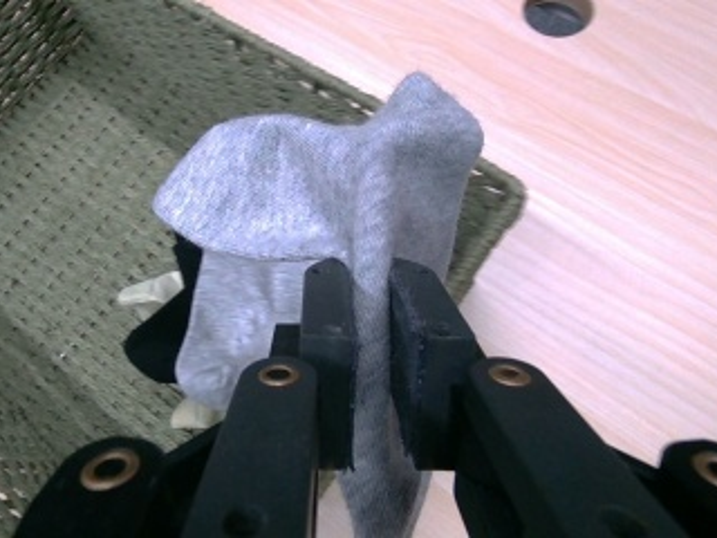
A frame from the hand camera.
From where this photo was taken, how far away is pixel 90,182? Answer in centimeters.
Somewhere near 34.8cm.
What depth does the camera see pixel 503,429 at? Answer in centimeters.
Roughly 6.2cm.
At what distance from the camera does pixel 426,512 appear? Answer in centimeters.
28.0cm.
